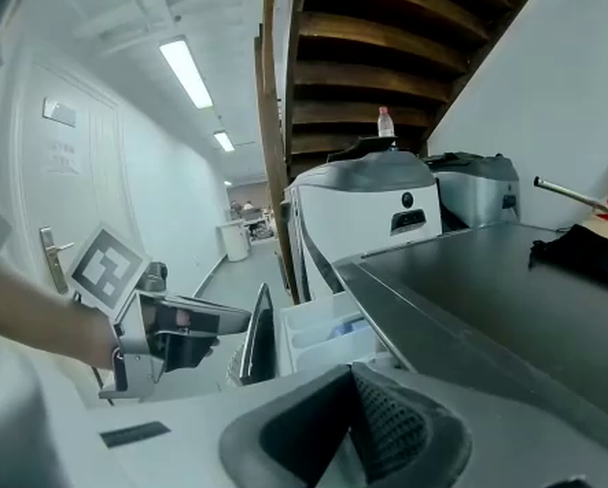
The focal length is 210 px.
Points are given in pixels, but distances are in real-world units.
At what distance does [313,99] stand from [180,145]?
2.71 meters

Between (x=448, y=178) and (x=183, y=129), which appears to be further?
(x=183, y=129)

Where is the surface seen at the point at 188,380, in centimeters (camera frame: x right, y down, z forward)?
(-89.2, 95.0, 131.2)

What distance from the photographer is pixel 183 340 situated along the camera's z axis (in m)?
0.23

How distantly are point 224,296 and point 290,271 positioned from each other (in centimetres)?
145.1

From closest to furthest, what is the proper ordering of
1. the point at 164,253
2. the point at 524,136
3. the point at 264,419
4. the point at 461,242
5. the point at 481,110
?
the point at 264,419 → the point at 461,242 → the point at 524,136 → the point at 481,110 → the point at 164,253

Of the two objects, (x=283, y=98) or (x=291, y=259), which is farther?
(x=291, y=259)

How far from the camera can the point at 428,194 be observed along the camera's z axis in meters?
0.63

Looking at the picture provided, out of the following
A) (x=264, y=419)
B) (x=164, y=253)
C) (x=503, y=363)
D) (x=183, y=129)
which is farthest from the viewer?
(x=183, y=129)

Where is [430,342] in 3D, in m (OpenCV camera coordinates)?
(0.088, 0.072, 0.120)

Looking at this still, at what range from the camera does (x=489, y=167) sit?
2.368 feet

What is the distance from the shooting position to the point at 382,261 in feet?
1.02

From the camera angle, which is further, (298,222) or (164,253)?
(164,253)

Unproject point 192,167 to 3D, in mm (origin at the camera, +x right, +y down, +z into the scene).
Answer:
(-1919, -1298, 3428)

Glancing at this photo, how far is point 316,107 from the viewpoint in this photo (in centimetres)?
125.1

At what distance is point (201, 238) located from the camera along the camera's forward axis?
3.43 metres

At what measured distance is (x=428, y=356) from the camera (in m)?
0.11

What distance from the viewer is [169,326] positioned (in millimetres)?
195

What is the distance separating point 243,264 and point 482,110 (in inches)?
155.81

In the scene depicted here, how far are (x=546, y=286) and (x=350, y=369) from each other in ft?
0.82

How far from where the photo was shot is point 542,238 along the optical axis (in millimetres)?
246

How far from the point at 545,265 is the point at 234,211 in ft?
15.58

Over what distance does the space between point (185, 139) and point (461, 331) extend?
13.516ft
